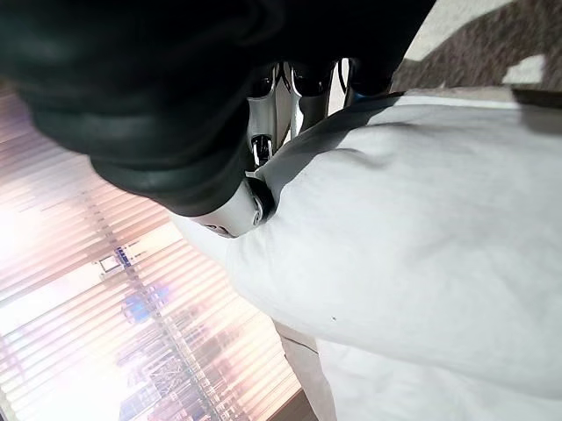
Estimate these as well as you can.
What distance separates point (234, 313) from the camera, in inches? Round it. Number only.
45

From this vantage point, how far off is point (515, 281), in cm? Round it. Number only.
7

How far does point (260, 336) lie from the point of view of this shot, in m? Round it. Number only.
1.20

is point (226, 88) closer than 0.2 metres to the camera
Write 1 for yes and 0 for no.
1

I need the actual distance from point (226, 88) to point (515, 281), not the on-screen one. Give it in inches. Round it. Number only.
3

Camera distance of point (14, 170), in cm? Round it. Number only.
88

